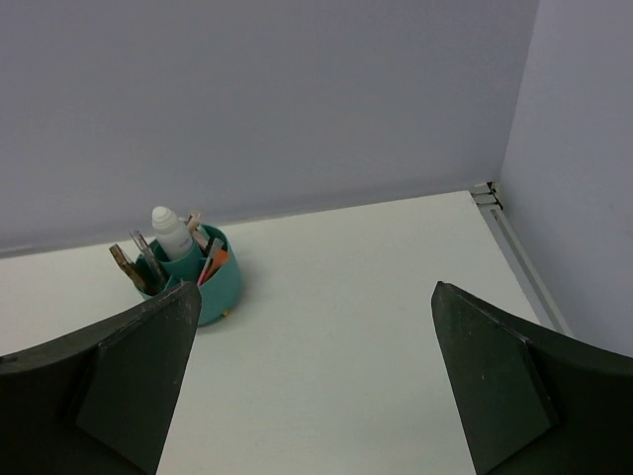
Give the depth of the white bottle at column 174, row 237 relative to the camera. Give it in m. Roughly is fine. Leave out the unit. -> 0.54
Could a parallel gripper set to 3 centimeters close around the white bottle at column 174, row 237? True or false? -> False.
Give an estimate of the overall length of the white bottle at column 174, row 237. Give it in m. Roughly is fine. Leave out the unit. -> 0.08
